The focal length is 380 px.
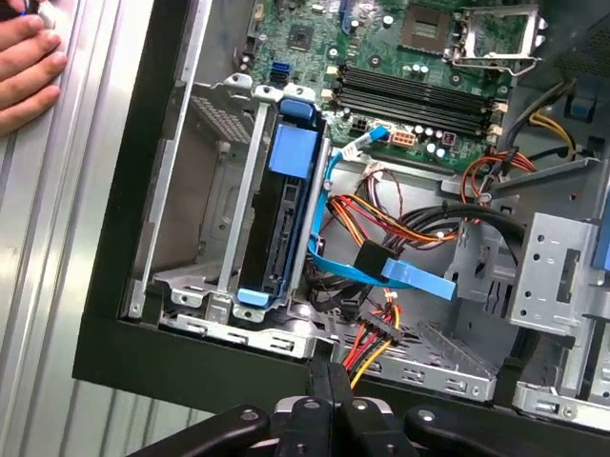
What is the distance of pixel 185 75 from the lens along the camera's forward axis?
7.78 inches

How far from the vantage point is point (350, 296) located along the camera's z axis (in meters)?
0.293

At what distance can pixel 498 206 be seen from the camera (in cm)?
34.4

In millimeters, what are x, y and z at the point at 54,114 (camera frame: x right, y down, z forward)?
(-250, -119, 373)

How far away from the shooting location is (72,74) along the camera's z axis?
37.2cm

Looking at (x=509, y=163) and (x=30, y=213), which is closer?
(x=509, y=163)

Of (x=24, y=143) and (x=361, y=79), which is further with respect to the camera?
(x=24, y=143)

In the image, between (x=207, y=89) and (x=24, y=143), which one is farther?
(x=24, y=143)

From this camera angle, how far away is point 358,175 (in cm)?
35.6

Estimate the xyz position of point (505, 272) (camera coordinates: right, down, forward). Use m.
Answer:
(0.185, 0.036, 0.345)

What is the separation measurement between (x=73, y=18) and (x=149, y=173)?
0.978 ft

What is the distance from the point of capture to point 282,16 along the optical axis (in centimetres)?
34.6

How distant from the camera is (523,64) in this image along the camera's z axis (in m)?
0.321

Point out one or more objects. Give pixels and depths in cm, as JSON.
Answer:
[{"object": "low metal drive cage", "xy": [214, 190], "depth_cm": 36.2}, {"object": "disk", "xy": [287, 224], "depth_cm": 21.1}]

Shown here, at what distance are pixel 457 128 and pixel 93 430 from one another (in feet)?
1.493

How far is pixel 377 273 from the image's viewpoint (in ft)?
0.515

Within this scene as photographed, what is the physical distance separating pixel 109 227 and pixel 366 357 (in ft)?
0.480

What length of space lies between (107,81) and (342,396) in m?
0.384
